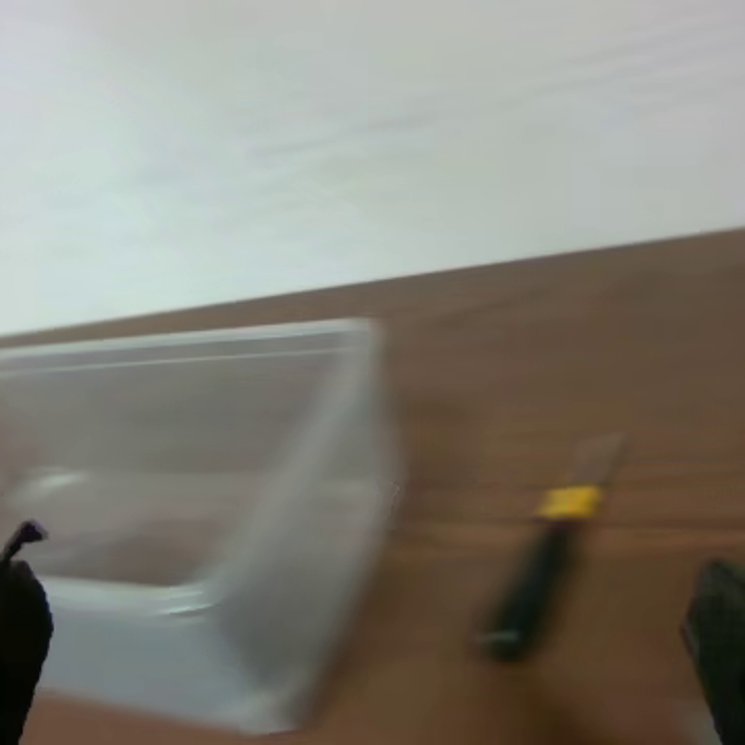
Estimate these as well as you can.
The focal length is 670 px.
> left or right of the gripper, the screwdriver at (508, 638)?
Right
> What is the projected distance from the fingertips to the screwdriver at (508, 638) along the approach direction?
12.9 centimeters
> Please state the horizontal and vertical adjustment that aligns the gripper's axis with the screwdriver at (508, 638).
5.8 centimeters right, then 13.9 centimeters down
